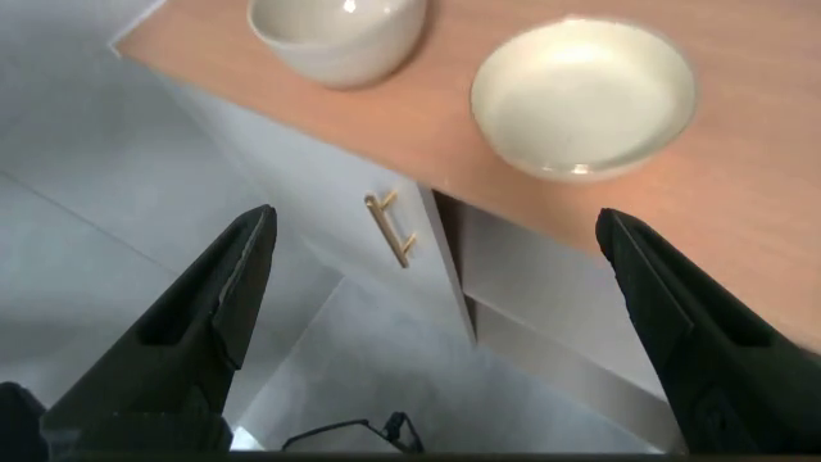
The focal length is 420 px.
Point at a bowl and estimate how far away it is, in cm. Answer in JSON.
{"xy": [314, 26], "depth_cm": 37.7}
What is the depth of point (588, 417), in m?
0.883
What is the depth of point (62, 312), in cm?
61.1
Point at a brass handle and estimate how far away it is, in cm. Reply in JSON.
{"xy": [400, 249], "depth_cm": 49.5}
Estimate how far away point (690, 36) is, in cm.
32.4
